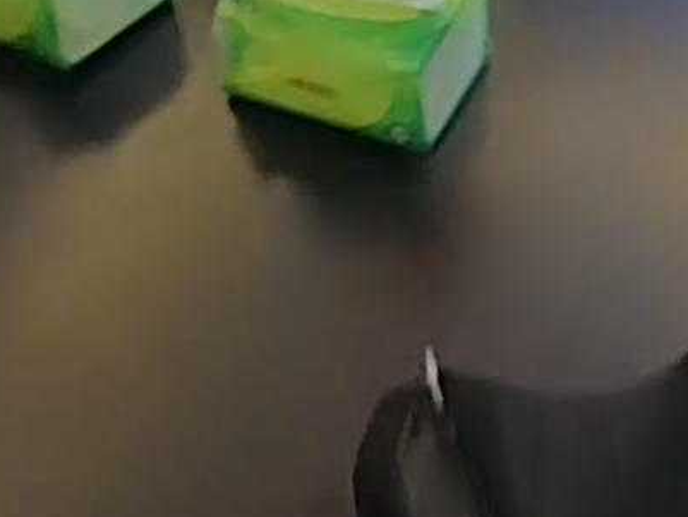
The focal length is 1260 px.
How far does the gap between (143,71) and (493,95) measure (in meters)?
0.23

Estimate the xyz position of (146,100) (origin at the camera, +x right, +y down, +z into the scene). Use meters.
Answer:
(-0.130, -0.105, 0.860)

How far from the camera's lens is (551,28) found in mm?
846

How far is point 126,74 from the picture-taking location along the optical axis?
0.85 meters

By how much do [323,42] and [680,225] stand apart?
235 millimetres

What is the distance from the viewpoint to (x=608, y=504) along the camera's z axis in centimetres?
35.8

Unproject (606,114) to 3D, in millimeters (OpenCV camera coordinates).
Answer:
(168, -92, 795)

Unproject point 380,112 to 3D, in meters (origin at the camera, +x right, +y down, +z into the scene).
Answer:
(0.021, -0.082, 0.715)

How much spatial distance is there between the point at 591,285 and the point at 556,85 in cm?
15.3

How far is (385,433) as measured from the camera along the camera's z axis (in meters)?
0.42

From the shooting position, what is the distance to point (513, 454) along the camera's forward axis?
0.39m

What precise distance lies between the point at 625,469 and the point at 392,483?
0.09m

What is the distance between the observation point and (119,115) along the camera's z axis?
0.85m

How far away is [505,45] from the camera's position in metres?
0.84

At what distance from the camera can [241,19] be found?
0.72 metres

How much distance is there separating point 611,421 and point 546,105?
47.3 cm

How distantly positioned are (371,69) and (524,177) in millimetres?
139

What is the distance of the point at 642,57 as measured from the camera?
81.8 centimetres
